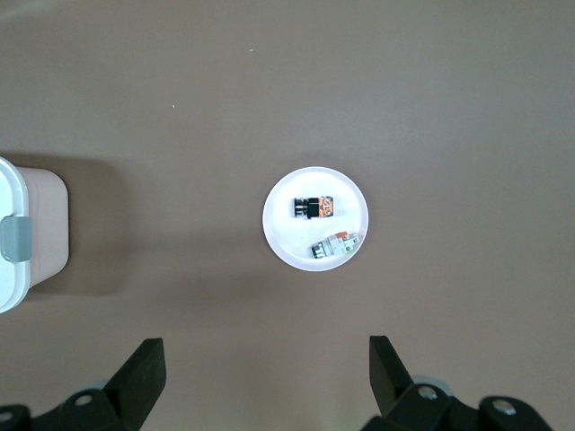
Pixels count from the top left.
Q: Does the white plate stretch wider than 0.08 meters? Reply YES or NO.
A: YES
